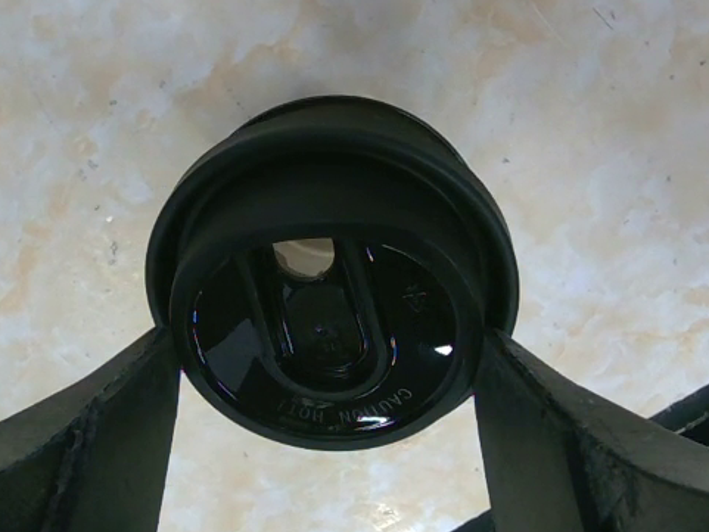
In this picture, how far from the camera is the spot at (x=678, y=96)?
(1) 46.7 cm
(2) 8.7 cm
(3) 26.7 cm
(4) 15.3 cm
3
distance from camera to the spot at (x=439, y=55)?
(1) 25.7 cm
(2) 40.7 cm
1
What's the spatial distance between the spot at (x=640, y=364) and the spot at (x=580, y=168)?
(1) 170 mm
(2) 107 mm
2
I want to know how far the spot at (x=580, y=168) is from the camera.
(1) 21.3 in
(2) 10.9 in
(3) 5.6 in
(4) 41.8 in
2
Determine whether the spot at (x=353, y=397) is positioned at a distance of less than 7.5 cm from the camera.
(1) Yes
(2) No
2
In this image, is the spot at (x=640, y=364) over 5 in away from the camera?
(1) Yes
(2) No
1
